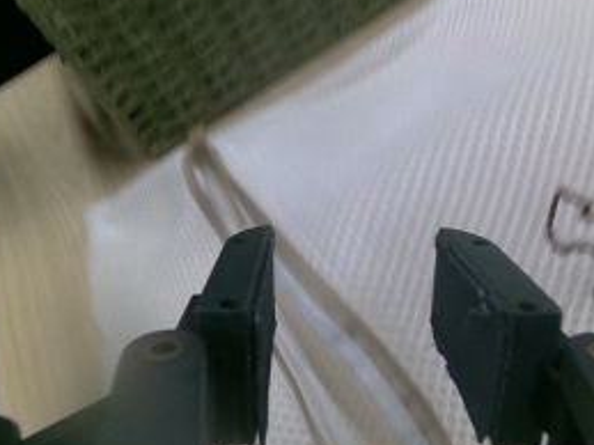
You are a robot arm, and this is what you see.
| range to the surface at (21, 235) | 308 millimeters |
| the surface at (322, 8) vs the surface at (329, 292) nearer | the surface at (329, 292) |
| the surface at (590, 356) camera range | 65 millimeters |
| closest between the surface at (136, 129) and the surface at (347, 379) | the surface at (347, 379) |
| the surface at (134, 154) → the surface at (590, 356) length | 298 millimeters |
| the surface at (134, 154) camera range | 319 millimeters |
